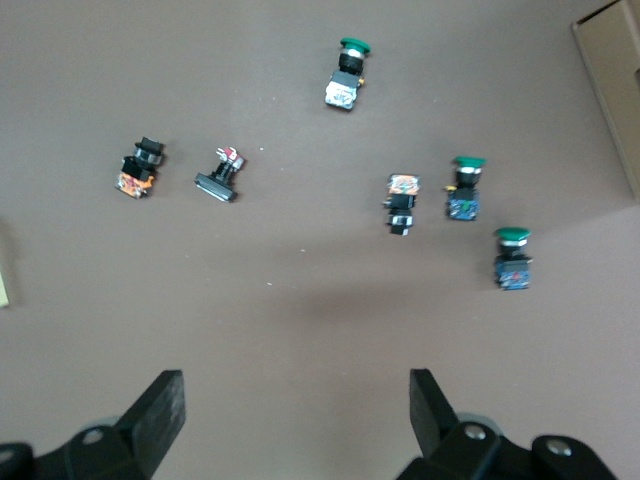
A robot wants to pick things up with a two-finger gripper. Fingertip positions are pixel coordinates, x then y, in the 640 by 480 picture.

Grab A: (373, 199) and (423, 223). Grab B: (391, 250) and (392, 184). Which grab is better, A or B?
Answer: A

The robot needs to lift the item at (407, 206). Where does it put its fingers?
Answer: [[399, 237], [401, 170]]

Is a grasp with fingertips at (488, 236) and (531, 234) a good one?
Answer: Yes

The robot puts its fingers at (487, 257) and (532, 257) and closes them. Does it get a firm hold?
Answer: Yes

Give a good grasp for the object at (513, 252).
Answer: [[480, 255], [539, 254]]

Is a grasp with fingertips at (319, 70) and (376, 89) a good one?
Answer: Yes

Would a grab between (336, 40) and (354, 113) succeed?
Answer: Yes

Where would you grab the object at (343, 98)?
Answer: [[326, 69], [371, 84]]

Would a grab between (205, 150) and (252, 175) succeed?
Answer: Yes

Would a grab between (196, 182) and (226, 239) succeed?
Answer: No

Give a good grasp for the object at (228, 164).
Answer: [[224, 140], [229, 209]]

